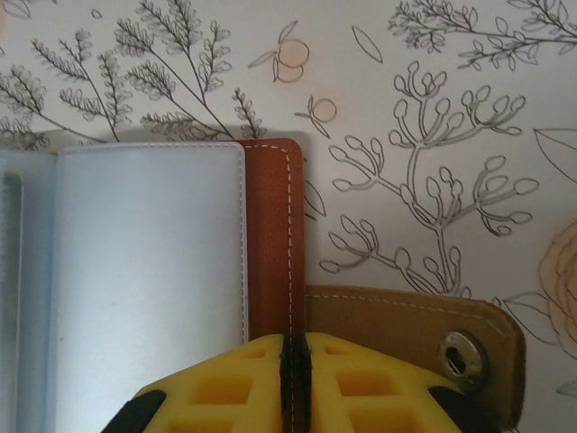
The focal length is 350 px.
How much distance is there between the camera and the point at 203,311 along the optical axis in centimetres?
9.2

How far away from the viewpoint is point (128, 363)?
0.092 m

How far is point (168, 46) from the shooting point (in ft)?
0.365

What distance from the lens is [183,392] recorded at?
0.210ft

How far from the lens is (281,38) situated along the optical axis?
4.17 inches

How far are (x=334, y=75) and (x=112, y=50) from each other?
0.241 ft

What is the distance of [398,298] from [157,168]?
7.0 centimetres

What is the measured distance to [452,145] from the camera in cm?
9.6

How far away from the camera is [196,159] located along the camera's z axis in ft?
0.308

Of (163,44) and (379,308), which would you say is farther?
(163,44)

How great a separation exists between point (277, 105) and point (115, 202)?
0.173 feet

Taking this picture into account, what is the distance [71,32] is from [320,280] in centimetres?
11.6

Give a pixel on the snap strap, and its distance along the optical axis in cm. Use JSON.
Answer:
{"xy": [406, 319], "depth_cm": 8.1}

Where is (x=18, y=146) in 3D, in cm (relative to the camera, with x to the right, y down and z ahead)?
(-9.1, -2.3, 11.6)

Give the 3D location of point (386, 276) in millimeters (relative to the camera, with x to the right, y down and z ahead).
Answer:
(26, 16, 96)

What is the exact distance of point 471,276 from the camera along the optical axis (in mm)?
93
